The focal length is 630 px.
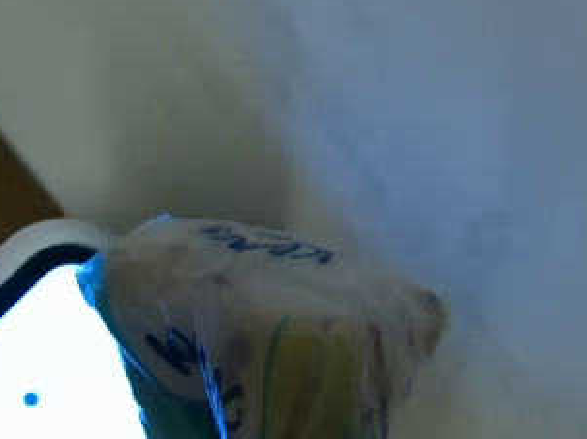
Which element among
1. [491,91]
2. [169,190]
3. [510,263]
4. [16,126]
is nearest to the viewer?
[491,91]

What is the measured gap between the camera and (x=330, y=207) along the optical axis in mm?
206

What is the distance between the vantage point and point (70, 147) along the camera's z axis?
0.25 meters

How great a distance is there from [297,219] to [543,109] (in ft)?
0.29

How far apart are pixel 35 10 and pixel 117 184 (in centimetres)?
6.9

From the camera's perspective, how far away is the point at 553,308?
0.19 metres

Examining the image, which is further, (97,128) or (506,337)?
(97,128)

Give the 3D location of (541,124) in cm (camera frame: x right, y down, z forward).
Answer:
(6.2, -2.4, 16.1)

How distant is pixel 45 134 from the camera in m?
0.26

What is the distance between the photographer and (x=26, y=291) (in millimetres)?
166

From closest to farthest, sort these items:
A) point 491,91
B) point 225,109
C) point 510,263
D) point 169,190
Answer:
point 491,91 → point 510,263 → point 225,109 → point 169,190

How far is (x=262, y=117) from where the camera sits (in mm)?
202

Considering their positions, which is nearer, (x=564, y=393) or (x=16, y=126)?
(x=564, y=393)

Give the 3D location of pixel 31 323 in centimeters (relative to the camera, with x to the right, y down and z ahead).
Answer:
(-7.2, 2.9, 17.0)

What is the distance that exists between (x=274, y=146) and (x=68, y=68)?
0.09 m

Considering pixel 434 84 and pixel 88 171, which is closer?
pixel 434 84

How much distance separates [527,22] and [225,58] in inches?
3.49

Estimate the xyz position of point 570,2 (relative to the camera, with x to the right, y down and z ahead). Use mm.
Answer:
(62, -48, 145)

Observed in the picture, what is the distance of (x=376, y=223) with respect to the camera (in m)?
0.20

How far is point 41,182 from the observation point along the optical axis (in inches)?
10.69

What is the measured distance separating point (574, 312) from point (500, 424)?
5.8cm

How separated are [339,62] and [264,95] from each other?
2.9cm

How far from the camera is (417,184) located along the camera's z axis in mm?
187
